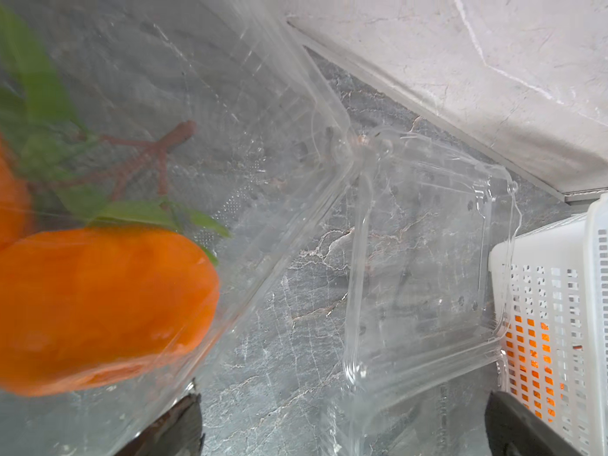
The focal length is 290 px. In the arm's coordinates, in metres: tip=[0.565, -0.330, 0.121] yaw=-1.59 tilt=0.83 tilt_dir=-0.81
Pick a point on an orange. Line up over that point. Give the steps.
Orange: at (88, 306)
Spot straight below the gripper: (245, 351)
Gap right in the image ≈ -0.067 m
Gap up in the image ≈ 0.035 m
Image right, in the arm's axes = (cos(yaw), sin(yaw)) = (cos(-1.59), sin(-1.59)) = (-0.019, -1.000)
Image up, in the arm's axes = (-sin(yaw), cos(yaw)) = (1.000, -0.019)
Move = gap right × image right + gap up × image up = -0.067 × (-0.019, -1.000) + 0.035 × (1.000, -0.019) = (0.036, 0.066) m
Goal = tip + move = (0.565, -0.330) + (0.036, 0.066) = (0.601, -0.264) m
Distance to move = √(0.036² + 0.066²) = 0.075 m
Lined up to begin with (within 0.02 m)? 0.075 ≥ 0.02, so no
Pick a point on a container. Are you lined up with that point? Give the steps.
Container: at (435, 203)
Spot straight below the gripper: (245, 351)
Gap right in the image ≈ 0.177 m
Gap up in the image ≈ 0.106 m
Image right, in the arm's axes = (cos(yaw), sin(yaw)) = (cos(-1.59), sin(-1.59)) = (-0.019, -1.000)
Image up, in the arm's axes = (-sin(yaw), cos(yaw)) = (1.000, -0.019)
Move = gap right × image right + gap up × image up = 0.177 × (-0.019, -1.000) + 0.106 × (1.000, -0.019) = (0.103, -0.179) m
Goal = tip + move = (0.565, -0.330) + (0.103, -0.179) = (0.668, -0.509) m
Distance to move = √(0.103² + (-0.179)²) = 0.207 m
Lined up (within 0.02 m)? 0.207 ≥ 0.02, so no
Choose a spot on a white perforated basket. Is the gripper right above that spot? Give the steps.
White perforated basket: at (580, 299)
Spot straight below the gripper: (245, 351)
Gap right in the image ≈ 0.250 m
Gap up in the image ≈ 0.022 m
Image right, in the arm's axes = (cos(yaw), sin(yaw)) = (cos(-1.59), sin(-1.59)) = (-0.019, -1.000)
Image up, in the arm's axes = (-sin(yaw), cos(yaw)) = (1.000, -0.019)
Move = gap right × image right + gap up × image up = 0.250 × (-0.019, -1.000) + 0.022 × (1.000, -0.019) = (0.017, -0.250) m
Goal = tip + move = (0.565, -0.330) + (0.017, -0.250) = (0.582, -0.580) m
Distance to move = √(0.017² + (-0.250)²) = 0.251 m
Lined up (within 0.02 m)? 0.251 ≥ 0.02, so no
